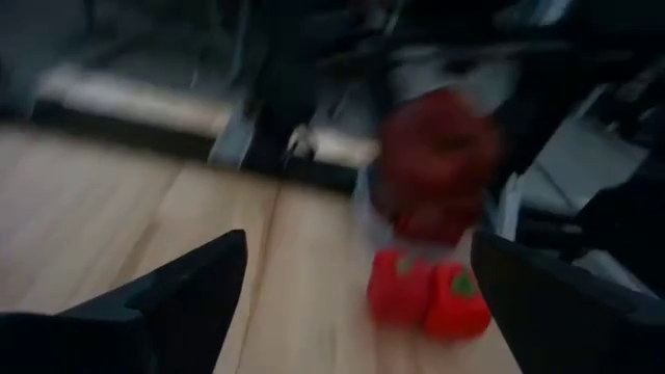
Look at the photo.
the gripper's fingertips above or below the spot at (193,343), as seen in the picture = Above.
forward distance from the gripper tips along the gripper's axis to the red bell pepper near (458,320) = 18 centimetres.
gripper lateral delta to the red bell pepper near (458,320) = 11 centimetres to the right.
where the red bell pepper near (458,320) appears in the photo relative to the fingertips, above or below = Below.
